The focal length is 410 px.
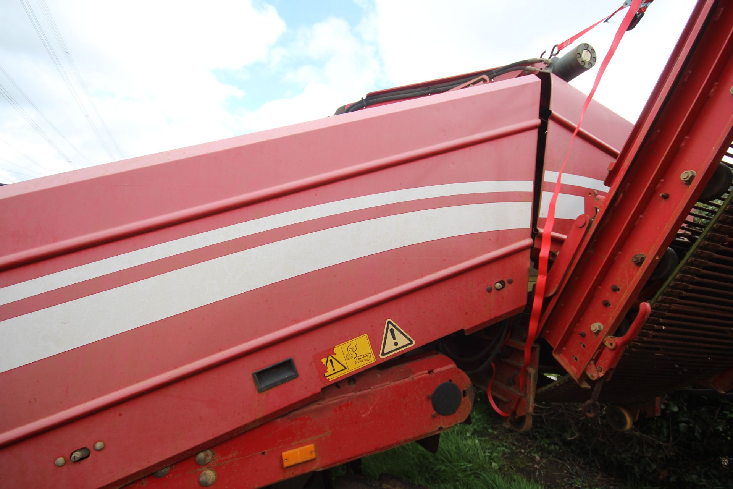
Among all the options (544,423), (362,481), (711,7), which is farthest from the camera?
(544,423)

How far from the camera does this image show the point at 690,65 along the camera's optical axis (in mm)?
1444

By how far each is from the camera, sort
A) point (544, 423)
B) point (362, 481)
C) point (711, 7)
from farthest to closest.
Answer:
point (544, 423)
point (362, 481)
point (711, 7)

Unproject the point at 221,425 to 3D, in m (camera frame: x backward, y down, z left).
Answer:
(-1.48, 0.65, 0.52)

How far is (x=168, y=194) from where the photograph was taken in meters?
1.47

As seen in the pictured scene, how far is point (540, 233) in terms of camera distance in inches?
75.6

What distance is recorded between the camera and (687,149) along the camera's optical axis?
148 cm

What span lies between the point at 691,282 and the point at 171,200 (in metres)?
1.96

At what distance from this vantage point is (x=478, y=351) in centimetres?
228

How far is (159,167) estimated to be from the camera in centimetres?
148

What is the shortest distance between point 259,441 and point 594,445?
310cm

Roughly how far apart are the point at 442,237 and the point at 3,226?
1.55m

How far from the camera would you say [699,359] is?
200cm

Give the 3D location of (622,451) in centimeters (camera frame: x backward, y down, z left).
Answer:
(-322, 162, -200)

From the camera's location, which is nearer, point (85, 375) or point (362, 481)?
point (85, 375)

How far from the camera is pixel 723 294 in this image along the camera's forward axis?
5.57 ft

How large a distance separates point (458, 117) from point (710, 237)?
1.03 meters

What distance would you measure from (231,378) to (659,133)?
182 cm

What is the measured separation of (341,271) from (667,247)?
4.05 feet

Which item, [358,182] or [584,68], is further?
[584,68]

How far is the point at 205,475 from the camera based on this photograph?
58.4 inches

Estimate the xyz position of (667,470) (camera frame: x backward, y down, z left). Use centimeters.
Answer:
(-301, 164, -219)
